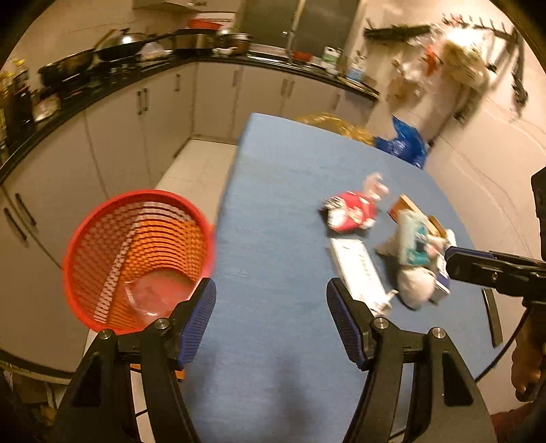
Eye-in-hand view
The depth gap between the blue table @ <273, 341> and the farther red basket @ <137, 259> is 136 mm.
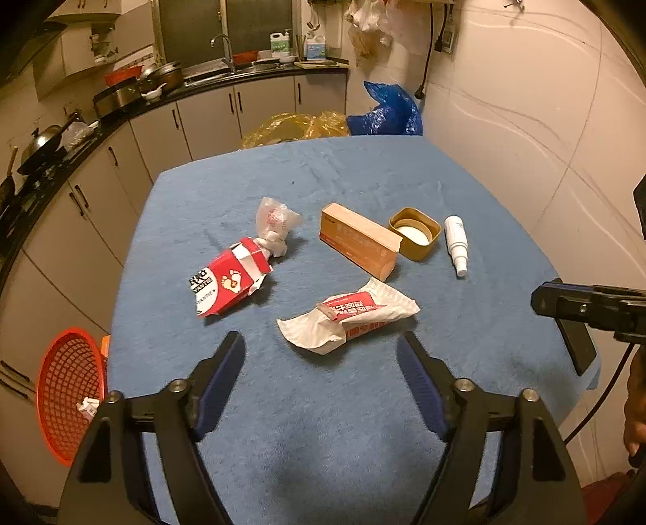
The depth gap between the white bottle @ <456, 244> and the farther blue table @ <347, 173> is 139 mm.
